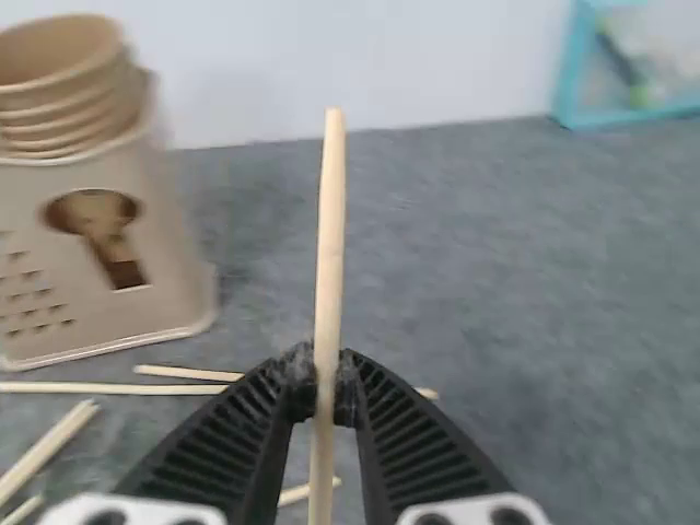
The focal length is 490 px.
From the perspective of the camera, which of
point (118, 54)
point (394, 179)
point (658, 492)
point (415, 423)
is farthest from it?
point (394, 179)

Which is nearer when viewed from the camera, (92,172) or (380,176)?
(92,172)

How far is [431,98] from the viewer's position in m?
0.501

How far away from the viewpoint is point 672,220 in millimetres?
395

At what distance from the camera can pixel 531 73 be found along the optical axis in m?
0.493

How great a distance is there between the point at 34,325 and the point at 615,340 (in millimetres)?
374

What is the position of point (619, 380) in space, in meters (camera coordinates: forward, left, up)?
(0.308, -0.161, -0.072)

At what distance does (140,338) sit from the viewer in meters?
0.335

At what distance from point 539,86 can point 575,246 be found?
0.685ft

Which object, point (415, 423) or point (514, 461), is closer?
point (415, 423)

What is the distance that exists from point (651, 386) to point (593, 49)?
0.318 metres

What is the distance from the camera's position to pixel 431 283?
1.180 ft

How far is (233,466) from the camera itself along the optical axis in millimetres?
87

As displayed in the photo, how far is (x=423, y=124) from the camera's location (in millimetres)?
494

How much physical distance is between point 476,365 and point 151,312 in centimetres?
21.6

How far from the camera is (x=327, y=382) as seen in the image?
120 millimetres

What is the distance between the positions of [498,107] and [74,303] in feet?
1.392

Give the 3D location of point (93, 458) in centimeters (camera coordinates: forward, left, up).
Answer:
(28.3, 15.3, -11.2)

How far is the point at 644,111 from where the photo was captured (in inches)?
19.35

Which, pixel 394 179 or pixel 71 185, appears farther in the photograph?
pixel 394 179

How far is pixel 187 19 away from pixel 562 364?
0.404m

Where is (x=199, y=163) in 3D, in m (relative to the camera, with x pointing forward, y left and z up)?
(0.462, 0.151, 0.094)

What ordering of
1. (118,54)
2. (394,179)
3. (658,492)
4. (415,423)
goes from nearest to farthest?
(415,423), (118,54), (658,492), (394,179)
